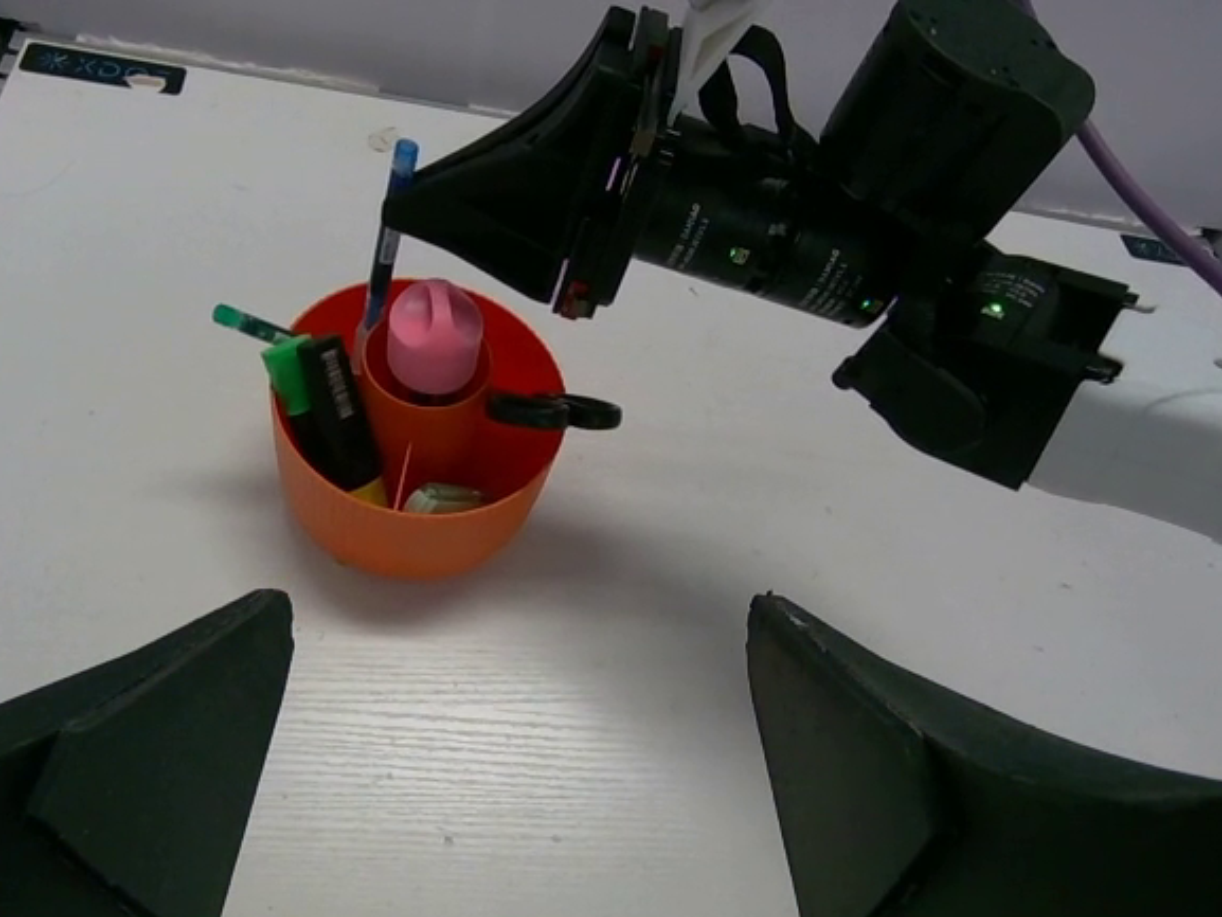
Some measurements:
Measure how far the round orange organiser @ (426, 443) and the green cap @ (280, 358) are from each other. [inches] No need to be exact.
3 in
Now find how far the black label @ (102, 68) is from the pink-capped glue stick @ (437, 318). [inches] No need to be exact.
18 in
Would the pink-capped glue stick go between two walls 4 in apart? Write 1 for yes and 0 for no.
1
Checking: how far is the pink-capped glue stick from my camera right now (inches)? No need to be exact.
14 in
